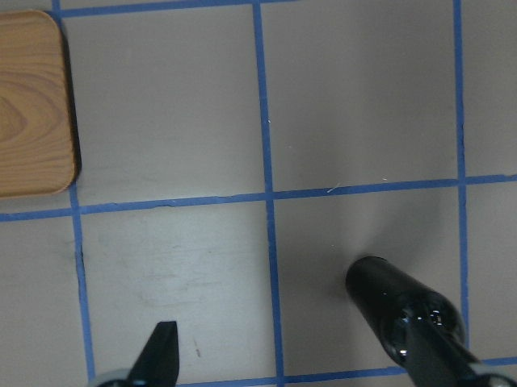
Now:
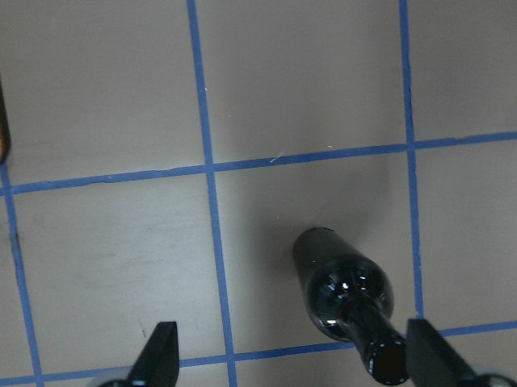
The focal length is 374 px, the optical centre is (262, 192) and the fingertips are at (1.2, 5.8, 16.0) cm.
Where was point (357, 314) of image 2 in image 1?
[436, 346]
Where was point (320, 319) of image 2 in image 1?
[394, 348]
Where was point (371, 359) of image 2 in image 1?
out of view
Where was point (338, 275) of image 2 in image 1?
[412, 309]
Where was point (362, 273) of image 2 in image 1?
[435, 307]
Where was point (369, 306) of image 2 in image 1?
[448, 338]
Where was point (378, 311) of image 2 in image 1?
[458, 342]
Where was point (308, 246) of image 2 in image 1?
[366, 275]
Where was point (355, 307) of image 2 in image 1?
[432, 339]
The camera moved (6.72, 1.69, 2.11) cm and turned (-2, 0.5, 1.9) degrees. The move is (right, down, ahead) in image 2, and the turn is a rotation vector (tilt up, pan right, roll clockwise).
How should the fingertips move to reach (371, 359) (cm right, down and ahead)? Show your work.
In image 1: out of view, so can't triangulate
Depth ≈ 21.6 cm
Right of the camera = (x − centre x) × depth / focal length = (371 − 262) × 21.6 / 374 = 6.3 cm
Down from the camera = (y − centre y) × depth / focal length = (359 − 192) × 21.6 / 374 = 9.6 cm
From the fingertips = (right, down, depth) − fingertips = (6.3, 9.6, 21.6) − (1.2, 5.8, 16.0) = (5.1, 3.8, 5.6) cm
Would closing now pinch that exact spot? no
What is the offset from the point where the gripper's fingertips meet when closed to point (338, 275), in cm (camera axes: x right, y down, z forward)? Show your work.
In image 1: (412, 309)
Lens distortion: small
Corrected for the turn = (412, 309) rotated by (2, -0.5, -1.9) degrees = (410, 290)
Disparity in x = 410 − 338 = 72 px
Pixels from centre = 410 − 262 = 148 px
Depth = (focal length × move right − pixels from centre × move ahead) / disparity = (374 × 6.72 − 148 × 2.11) / 72 = (2513.28 − 312.28) / 72 = 2201 / 72 = 30.6 cm
Right of the camera = (x − centre x) × depth / focal length = (338 − 262) × 30.6 / 374 = 6.2 cm
Down from the camera = (y − centre y) × depth / focal length = (275 − 192) × 30.6 / 374 = 6.8 cm
From the fingertips = (right, down, depth) − fingertips = (6.2, 6.8, 30.6) − (1.2, 5.8, 16.0) = (5.0, 1.0, 14.6) cm
Would closing now pinch that exact spot? no
